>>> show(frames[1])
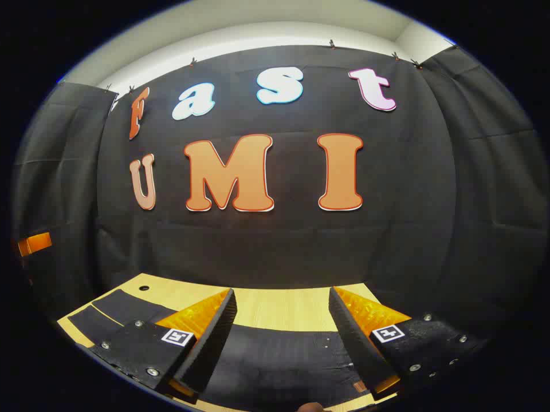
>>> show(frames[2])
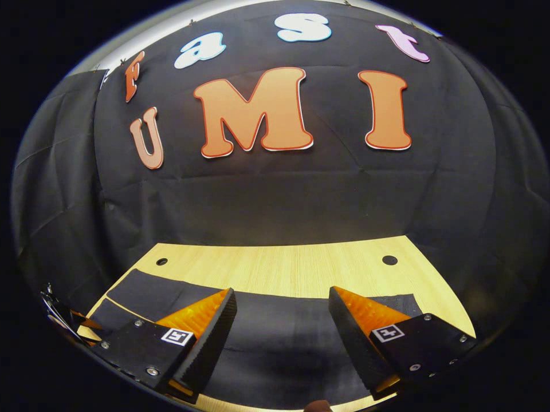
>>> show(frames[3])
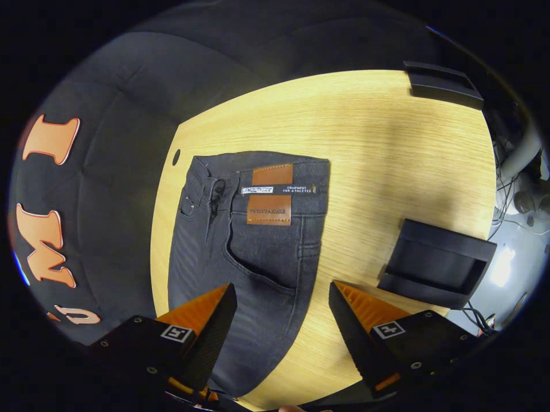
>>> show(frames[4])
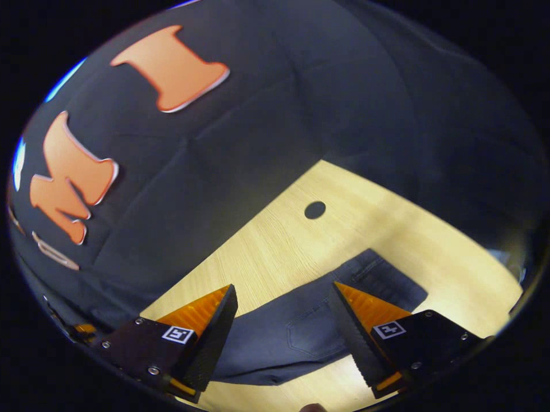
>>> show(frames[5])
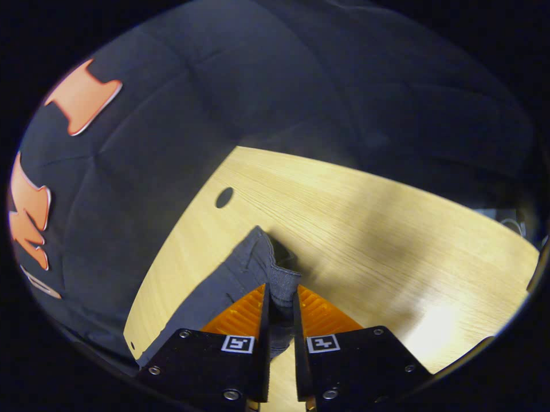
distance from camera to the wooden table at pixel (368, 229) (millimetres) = 172
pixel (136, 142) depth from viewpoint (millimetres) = 303
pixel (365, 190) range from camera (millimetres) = 198
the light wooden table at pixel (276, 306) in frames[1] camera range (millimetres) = 539
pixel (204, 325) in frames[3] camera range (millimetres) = 76
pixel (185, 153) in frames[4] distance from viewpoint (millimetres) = 338
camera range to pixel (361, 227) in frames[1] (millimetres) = 613
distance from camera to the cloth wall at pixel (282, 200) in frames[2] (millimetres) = 564
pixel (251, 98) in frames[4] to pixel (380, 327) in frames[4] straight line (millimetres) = 440
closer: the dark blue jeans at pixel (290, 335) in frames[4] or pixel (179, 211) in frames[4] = dark blue jeans at pixel (290, 335) in frames[4]
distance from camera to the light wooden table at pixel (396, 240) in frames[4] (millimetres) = 273
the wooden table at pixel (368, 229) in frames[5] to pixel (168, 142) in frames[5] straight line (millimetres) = 444
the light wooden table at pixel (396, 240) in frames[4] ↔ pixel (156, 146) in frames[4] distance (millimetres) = 506
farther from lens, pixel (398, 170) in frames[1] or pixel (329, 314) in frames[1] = pixel (398, 170) in frames[1]
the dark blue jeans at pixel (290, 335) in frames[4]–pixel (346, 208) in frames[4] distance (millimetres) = 317
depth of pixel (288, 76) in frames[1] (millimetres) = 549
